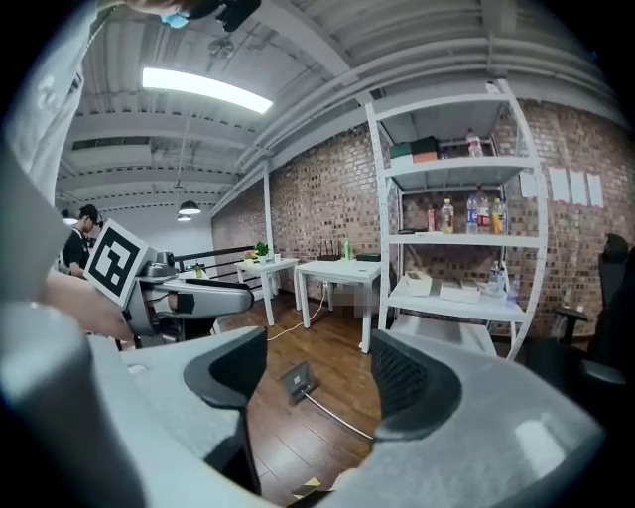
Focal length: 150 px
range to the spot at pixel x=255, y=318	1.90 m.
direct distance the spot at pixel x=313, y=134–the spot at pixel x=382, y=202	1.83 m.
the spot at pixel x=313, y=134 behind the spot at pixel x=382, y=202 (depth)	0.99 m.
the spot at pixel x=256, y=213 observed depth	3.13 m.
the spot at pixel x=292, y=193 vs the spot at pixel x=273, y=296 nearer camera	The spot at pixel x=292, y=193.
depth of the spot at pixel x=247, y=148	2.10 m.
